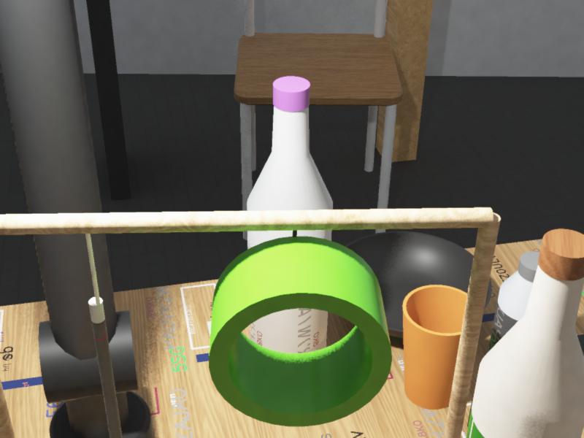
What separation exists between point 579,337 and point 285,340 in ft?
1.025

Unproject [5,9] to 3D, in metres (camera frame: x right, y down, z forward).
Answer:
(-0.170, -0.124, 0.510)

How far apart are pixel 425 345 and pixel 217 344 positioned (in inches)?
14.00

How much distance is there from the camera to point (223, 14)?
3237mm

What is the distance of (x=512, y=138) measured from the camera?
117.34 inches

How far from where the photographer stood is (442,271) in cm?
96.1

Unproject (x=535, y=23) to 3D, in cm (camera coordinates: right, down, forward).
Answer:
(92.6, -74.3, 327.2)

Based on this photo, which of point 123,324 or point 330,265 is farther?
point 123,324

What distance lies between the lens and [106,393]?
522 mm

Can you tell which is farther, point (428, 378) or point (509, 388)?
point (428, 378)

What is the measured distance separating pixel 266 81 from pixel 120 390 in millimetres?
1655

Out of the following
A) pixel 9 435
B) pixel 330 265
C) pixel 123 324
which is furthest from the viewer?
pixel 123 324

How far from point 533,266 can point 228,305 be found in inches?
16.73

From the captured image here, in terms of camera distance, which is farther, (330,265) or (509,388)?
(509,388)

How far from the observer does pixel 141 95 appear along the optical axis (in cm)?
321.7

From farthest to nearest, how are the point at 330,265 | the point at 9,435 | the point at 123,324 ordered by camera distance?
1. the point at 123,324
2. the point at 9,435
3. the point at 330,265

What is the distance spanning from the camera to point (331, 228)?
0.456 m

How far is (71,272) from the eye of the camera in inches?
24.57

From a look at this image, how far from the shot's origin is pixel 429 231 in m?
2.513

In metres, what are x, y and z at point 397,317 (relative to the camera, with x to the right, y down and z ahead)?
(0.112, 0.105, 0.911)

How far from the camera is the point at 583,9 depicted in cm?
324.2

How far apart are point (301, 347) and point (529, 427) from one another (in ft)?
0.955

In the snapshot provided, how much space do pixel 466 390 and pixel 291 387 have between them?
116 millimetres
